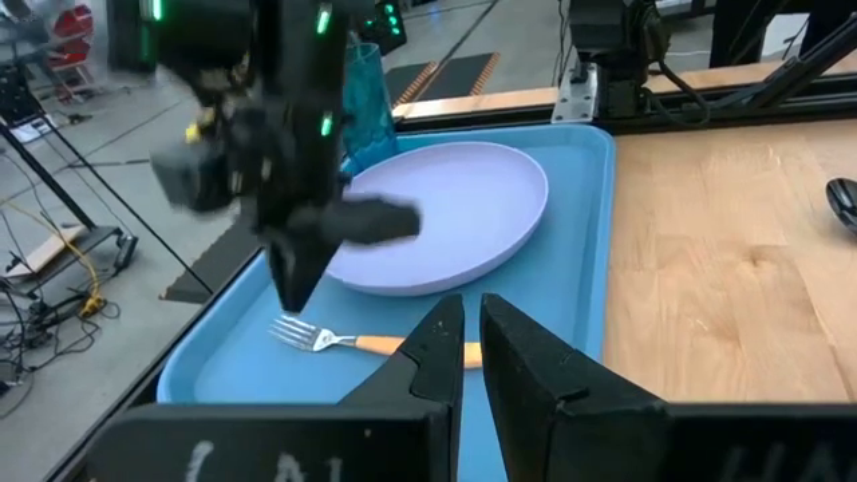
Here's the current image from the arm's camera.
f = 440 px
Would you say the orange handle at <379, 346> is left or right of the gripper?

left

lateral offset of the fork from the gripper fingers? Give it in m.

left: 0.130

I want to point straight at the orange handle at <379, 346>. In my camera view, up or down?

down

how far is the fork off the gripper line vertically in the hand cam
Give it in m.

down: 0.156

